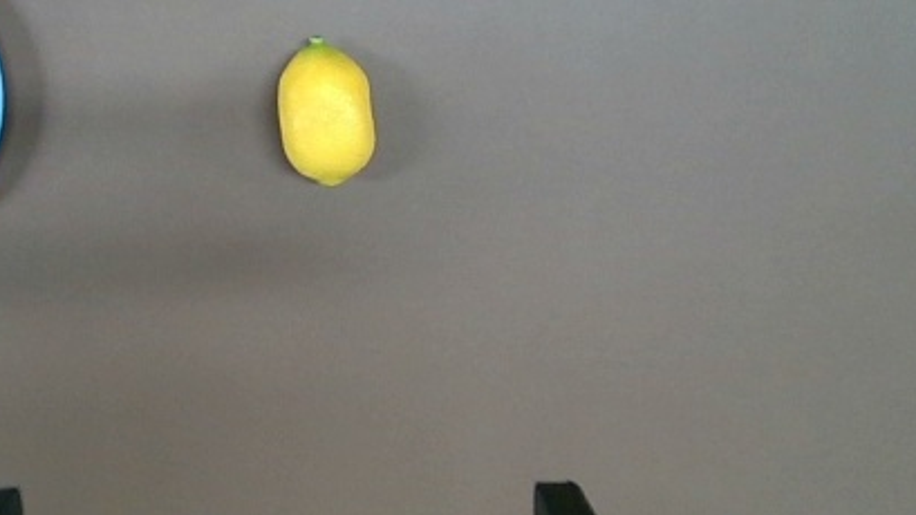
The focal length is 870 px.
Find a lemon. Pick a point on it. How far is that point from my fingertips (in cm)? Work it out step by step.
Where the fingertips would meet: at (282, 496), depth ≈ 16.4 cm
Lemon: at (325, 113), depth ≈ 52.5 cm
Ahead = object depth - fingertip depth = 52.5 - 16.4 = 36.1 cm
Right of the fingertips ≈ 0.3 cm
Down from the fingertips ≈ -10.0 cm
Straight-line distance = sqrt(ahead^2 + right^2 + down^2) = sqrt(36.1^2 + 0.3^2 + (-10.0)^2) = 37.5 cm
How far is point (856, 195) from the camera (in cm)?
58.1
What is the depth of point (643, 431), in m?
0.624
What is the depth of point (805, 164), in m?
0.577
